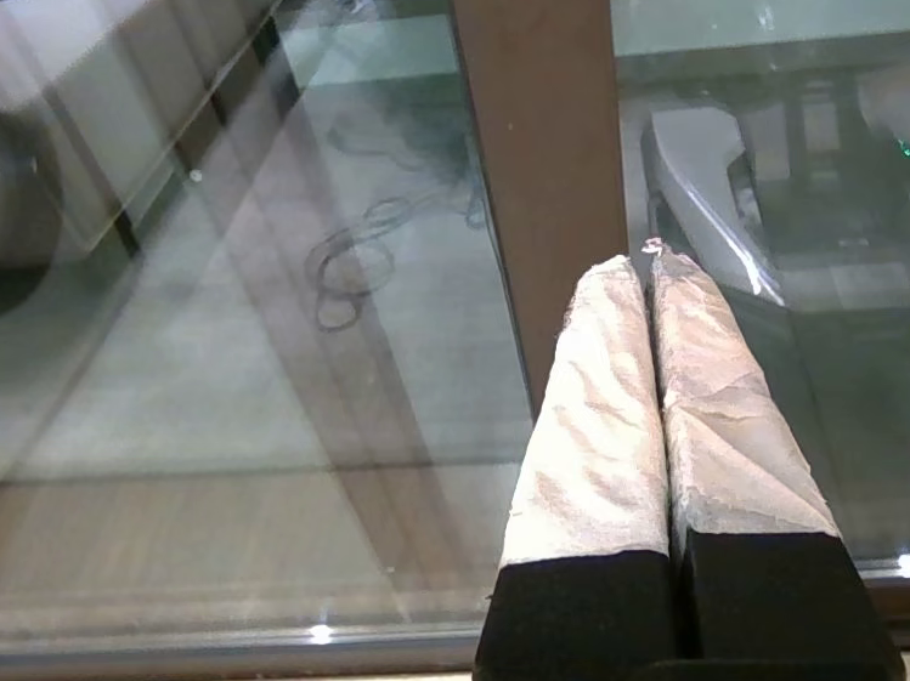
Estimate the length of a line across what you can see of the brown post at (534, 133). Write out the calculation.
Actual size: about 8.7 cm
Edge pixels: (476, 145), (619, 116)
Apparent size = sqrt((619 - 476)^2 + (145 - 116)^2) = 146 px
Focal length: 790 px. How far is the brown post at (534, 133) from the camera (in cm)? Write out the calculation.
Distance = focal length * actual size / apparent size = 790 * 8.7 / 146 = 47.1 cm
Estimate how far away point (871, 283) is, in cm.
62.5
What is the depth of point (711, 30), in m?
0.47
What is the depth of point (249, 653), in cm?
106.8
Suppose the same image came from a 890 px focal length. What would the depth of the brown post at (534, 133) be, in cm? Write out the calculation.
Distance = focal length * actual size / apparent size = 890 * 8.7 / 146 = 53.0 cm
